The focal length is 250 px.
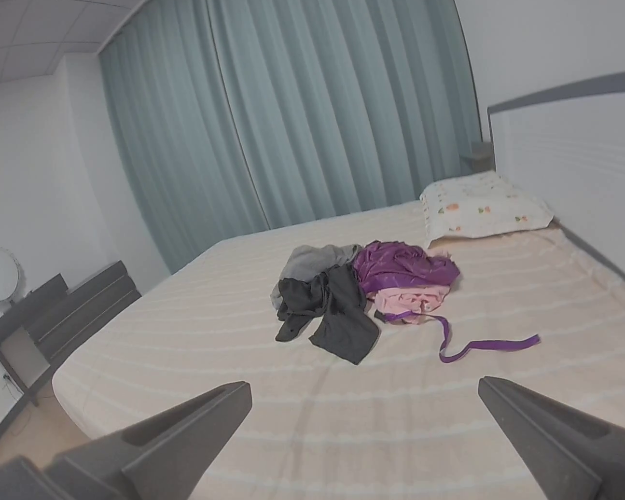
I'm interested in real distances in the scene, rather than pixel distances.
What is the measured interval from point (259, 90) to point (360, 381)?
193.6 cm

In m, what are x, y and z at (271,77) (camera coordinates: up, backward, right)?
(1.216, -1.598, -0.326)

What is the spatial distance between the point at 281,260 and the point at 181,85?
1.896 metres

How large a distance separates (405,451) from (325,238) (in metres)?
0.989

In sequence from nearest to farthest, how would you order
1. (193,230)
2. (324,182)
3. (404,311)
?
(404,311) → (324,182) → (193,230)

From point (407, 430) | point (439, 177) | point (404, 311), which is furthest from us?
point (439, 177)

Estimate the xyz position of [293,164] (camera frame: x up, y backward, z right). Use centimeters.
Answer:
(62.9, -182.2, -14.9)

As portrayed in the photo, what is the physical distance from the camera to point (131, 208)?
2.556 m

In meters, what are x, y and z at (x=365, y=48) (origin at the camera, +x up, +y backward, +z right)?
(1.298, -1.327, 0.285)

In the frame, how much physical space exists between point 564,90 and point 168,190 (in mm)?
2881

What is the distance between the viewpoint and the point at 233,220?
222.0cm

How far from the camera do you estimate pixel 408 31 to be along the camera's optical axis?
3.939 ft

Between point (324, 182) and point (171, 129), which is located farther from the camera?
point (171, 129)

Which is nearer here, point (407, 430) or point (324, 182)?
point (407, 430)

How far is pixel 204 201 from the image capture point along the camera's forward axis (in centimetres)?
224.5

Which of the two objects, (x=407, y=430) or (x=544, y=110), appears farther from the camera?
(x=544, y=110)

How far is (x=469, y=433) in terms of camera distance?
0.792 feet

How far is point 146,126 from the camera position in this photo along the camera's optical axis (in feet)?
7.001

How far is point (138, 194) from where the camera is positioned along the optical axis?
2.549 metres

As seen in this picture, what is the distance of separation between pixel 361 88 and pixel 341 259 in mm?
1309

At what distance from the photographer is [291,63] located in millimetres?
1514

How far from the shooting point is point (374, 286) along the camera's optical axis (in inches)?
23.31

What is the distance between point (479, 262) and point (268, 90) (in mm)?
1773
